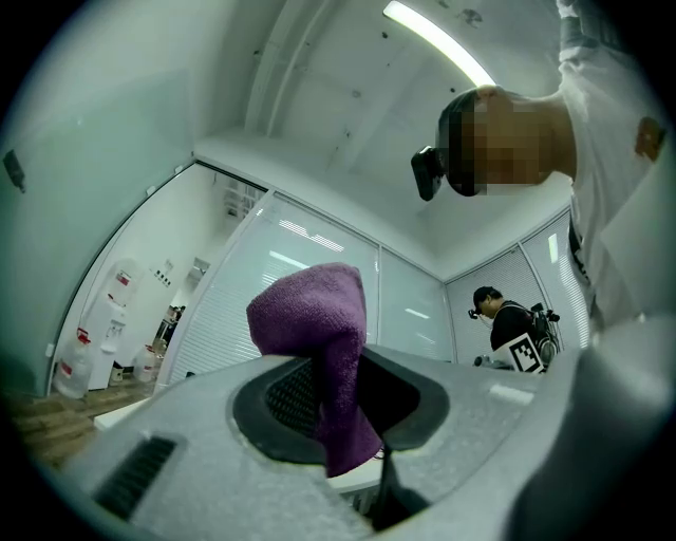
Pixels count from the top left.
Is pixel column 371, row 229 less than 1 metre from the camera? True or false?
False.
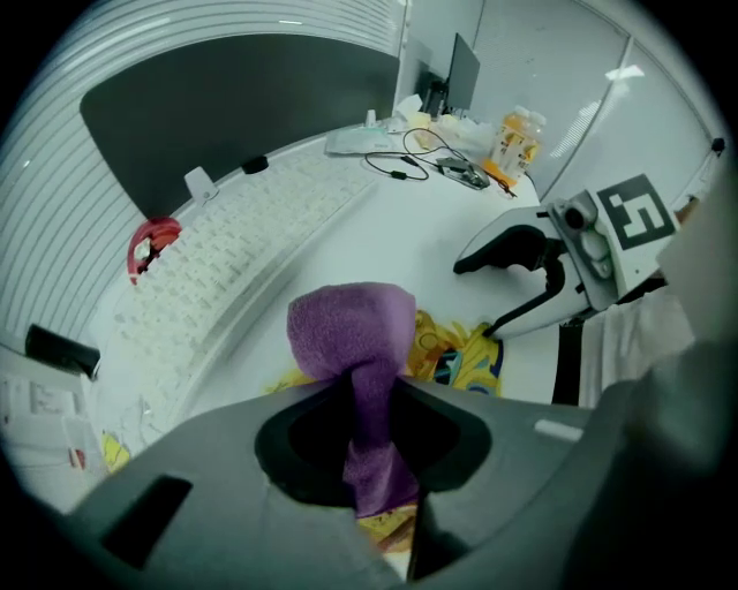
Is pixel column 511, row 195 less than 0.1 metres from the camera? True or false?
False.
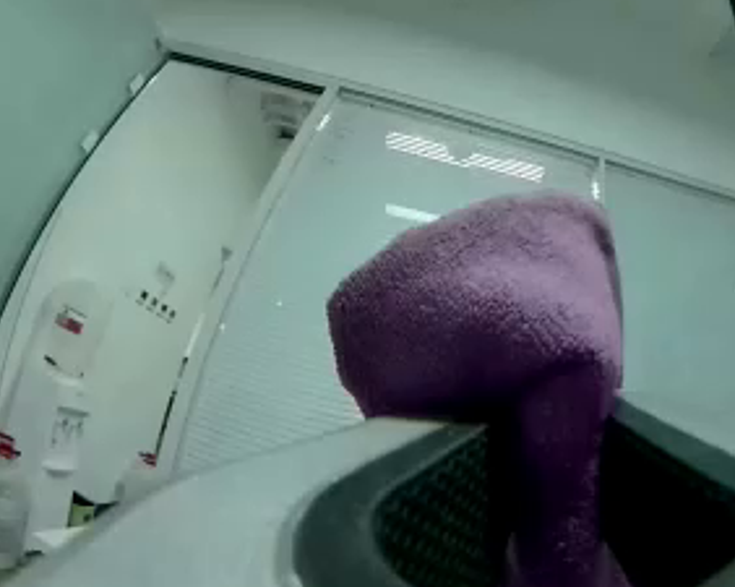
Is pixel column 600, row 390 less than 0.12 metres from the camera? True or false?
True.
